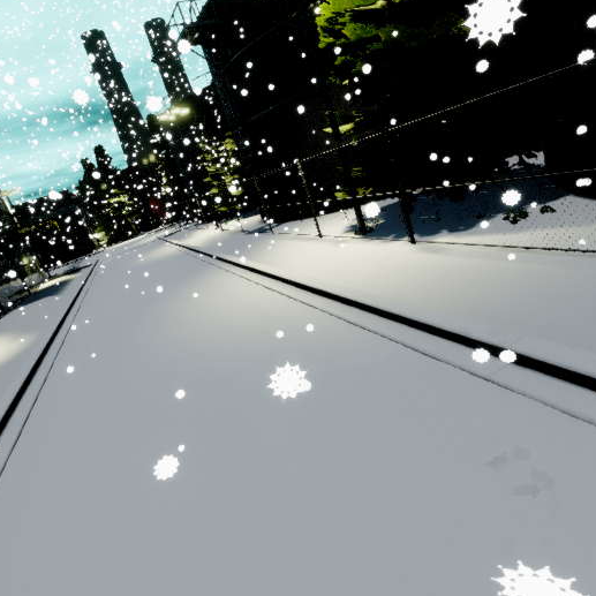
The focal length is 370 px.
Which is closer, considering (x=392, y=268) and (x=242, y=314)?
(x=392, y=268)

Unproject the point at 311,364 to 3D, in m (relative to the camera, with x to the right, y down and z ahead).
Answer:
(0.22, 1.12, 6.32)

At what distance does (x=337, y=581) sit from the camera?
10.3 feet

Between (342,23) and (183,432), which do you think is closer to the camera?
(183,432)

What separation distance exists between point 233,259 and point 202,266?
3190 mm

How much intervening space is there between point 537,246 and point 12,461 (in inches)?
421

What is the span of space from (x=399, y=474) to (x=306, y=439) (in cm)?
125

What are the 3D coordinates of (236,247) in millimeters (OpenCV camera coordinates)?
(-3494, -2892, 20561)

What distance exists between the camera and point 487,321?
614 cm

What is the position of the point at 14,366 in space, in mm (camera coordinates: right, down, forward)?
(-10243, 2440, 12912)

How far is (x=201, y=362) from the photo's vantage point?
25.5ft

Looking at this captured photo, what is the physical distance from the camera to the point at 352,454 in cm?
429

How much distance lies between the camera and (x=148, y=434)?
5916 millimetres

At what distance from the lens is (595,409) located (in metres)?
3.80

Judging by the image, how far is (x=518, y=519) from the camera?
3165 mm

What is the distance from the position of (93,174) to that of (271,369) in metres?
6.94

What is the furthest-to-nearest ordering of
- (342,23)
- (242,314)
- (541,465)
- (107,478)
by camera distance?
(342,23)
(242,314)
(107,478)
(541,465)

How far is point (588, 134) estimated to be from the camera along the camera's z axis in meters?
8.69

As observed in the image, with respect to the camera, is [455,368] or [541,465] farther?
[455,368]

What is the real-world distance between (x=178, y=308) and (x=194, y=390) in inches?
240

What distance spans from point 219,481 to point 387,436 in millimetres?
2070

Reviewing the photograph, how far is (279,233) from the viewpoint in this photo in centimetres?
1851

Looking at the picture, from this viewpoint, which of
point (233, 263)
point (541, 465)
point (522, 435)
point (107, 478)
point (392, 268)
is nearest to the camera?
point (541, 465)
